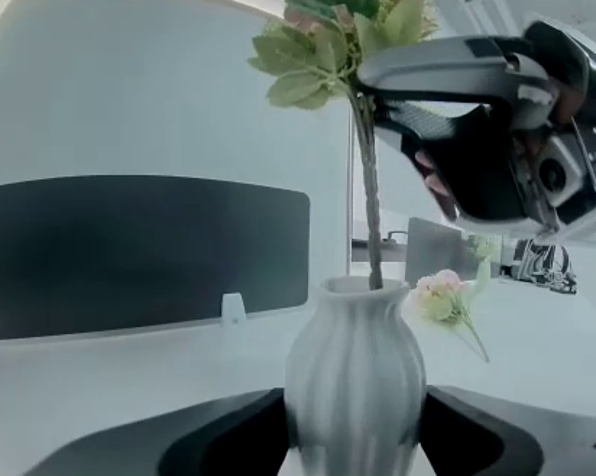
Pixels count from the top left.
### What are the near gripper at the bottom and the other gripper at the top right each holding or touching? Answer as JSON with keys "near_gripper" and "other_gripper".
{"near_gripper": "white vase", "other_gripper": "flower stem"}

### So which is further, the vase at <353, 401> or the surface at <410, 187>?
Farther: the surface at <410, 187>

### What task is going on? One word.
Arranging

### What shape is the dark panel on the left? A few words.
Wide rectangle with rounded corners

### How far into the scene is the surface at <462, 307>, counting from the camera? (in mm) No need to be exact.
The camera is 327 millimeters from the surface at <462, 307>.

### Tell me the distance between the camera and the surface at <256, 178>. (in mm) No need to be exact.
It's about 602 millimeters away.

